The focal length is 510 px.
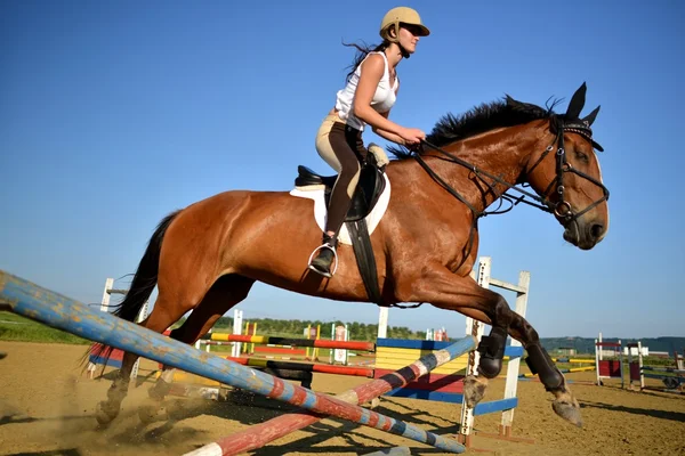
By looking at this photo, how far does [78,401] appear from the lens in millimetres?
6477

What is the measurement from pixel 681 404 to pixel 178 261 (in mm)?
13189

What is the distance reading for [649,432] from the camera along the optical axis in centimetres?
737

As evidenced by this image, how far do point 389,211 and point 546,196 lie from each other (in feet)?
4.29

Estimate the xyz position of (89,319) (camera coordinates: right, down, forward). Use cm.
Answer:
(-73, 27, 146)

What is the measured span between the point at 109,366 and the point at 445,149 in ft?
30.7

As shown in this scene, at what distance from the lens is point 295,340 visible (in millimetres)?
7211

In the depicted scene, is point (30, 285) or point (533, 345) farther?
point (533, 345)

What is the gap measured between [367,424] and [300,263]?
1.48m

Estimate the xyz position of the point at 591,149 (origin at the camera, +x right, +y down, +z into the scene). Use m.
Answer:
(2.01, -0.63, 4.07)

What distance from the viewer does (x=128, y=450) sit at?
4.40m

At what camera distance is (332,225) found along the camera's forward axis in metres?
3.83

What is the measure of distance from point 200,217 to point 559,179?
309 centimetres

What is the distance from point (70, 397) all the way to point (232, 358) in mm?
2425

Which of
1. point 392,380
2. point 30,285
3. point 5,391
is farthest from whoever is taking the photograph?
point 5,391

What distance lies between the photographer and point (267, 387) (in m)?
2.10

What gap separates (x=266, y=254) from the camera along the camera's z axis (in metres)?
4.20

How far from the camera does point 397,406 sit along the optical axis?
9.17m

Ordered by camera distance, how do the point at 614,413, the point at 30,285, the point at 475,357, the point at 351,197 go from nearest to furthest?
the point at 30,285, the point at 351,197, the point at 475,357, the point at 614,413

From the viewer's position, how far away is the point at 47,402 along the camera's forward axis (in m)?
6.39

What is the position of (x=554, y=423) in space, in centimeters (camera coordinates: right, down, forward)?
(338, 312, 806)

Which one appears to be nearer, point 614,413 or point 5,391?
point 5,391

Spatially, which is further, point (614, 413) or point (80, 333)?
point (614, 413)
